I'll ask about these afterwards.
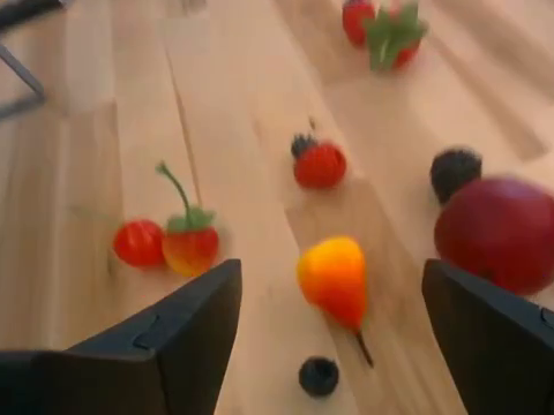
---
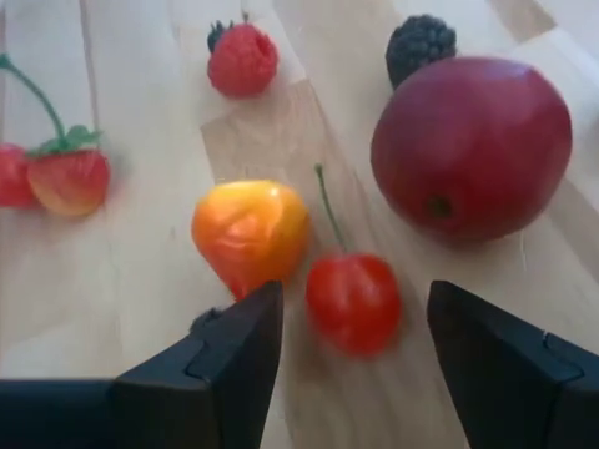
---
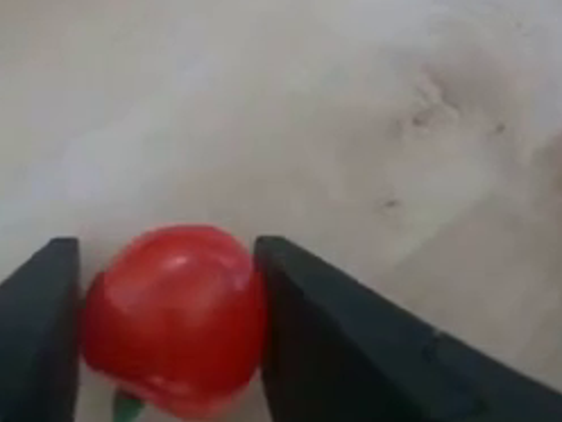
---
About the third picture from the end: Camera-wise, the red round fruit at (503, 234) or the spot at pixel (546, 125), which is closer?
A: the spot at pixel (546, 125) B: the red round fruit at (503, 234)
B: the red round fruit at (503, 234)
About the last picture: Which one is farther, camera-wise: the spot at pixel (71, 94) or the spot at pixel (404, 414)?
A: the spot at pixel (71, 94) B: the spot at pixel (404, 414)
A: the spot at pixel (71, 94)
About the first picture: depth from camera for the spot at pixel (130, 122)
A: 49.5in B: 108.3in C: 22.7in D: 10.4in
D: 10.4in
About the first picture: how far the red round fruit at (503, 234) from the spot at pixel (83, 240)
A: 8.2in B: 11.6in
A: 8.2in
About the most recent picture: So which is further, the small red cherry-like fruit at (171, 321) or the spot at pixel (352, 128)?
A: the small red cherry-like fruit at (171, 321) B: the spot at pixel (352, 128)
B: the spot at pixel (352, 128)
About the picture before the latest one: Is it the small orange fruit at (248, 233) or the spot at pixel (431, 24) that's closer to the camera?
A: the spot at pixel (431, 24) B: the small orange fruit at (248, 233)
B: the small orange fruit at (248, 233)
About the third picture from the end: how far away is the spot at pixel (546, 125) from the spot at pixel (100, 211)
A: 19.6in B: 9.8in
B: 9.8in
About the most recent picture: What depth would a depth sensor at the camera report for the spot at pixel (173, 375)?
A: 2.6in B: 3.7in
B: 3.7in
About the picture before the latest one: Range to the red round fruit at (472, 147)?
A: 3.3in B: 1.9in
A: 3.3in
